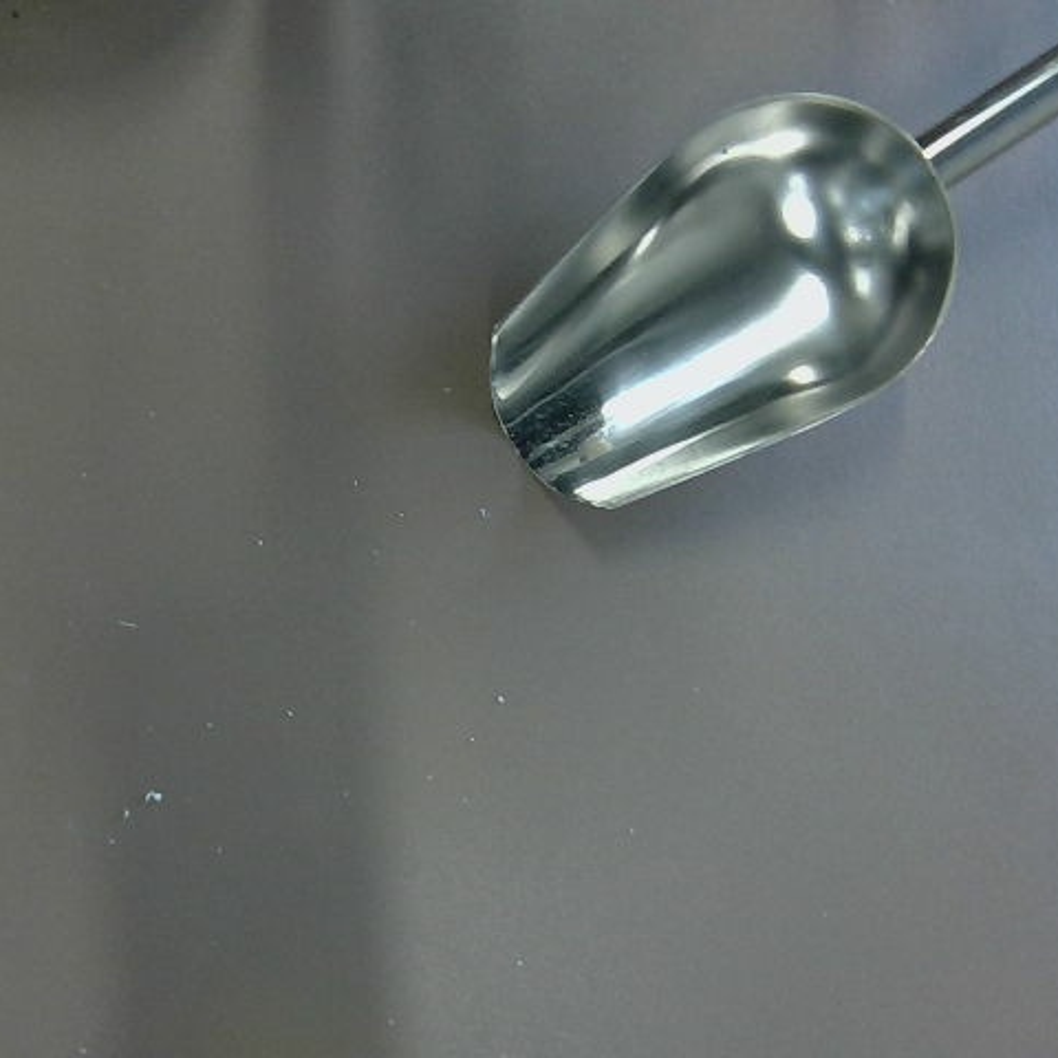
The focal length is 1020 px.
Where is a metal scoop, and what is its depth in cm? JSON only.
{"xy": [763, 285], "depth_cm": 32.0}
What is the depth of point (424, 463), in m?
0.345
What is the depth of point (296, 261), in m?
0.348
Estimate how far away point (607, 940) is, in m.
0.339
